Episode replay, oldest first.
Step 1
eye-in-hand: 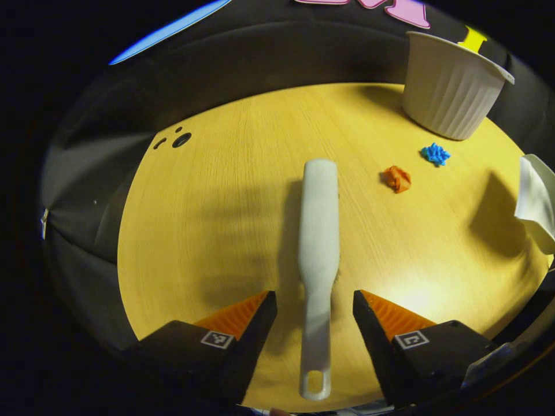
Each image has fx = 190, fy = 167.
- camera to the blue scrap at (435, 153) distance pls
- 19.8 centimetres
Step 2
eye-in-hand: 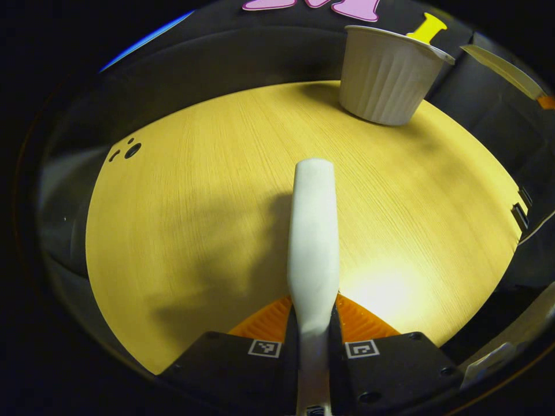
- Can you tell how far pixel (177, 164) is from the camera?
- 24.8 centimetres
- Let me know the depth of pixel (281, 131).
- 26.6 centimetres
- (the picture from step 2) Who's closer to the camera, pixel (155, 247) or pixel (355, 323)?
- pixel (355, 323)
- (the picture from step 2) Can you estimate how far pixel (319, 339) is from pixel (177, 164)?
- 29.3 centimetres
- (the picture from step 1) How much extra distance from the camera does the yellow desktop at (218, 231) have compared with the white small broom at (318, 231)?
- 8.5 centimetres
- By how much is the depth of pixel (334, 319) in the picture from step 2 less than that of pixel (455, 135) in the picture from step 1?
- 11.6 centimetres
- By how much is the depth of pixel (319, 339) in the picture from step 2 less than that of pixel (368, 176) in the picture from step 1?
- 13.7 centimetres
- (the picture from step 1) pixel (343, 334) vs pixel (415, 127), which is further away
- pixel (415, 127)
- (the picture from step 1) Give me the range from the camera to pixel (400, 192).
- 19.8 centimetres
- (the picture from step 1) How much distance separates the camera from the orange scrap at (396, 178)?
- 19.1 centimetres
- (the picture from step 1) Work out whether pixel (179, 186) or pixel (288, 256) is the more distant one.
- pixel (179, 186)
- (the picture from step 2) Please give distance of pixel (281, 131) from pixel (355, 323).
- 28.5 centimetres
